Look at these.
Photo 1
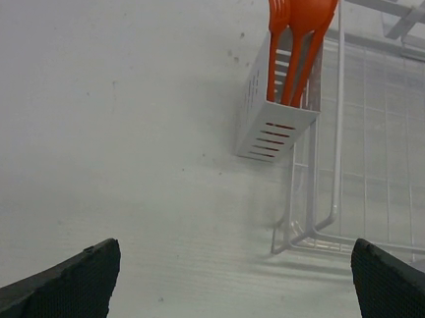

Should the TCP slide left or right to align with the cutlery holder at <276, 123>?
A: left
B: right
B
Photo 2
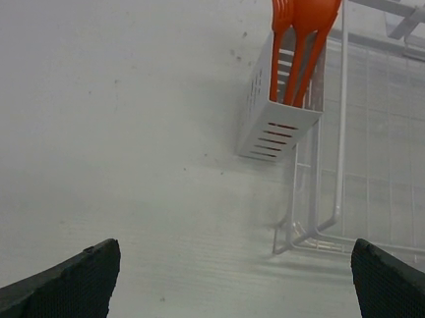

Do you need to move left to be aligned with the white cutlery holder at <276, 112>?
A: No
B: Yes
A
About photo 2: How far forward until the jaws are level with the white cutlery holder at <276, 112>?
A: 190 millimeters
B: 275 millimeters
A
